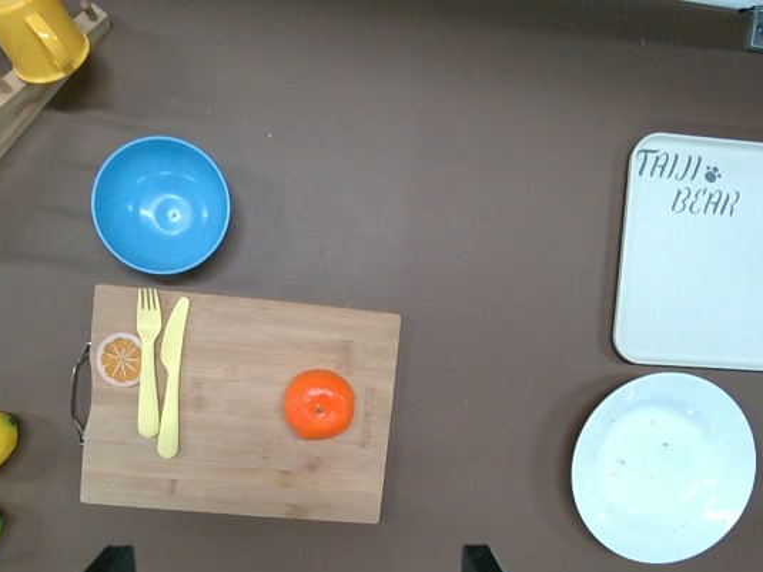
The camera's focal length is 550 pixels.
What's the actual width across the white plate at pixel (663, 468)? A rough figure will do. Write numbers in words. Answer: two hundred twenty-five millimetres
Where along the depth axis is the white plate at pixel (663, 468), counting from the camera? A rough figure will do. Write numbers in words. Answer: six hundred fifty-nine millimetres
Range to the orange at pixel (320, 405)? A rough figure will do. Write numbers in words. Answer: five hundred forty-eight millimetres
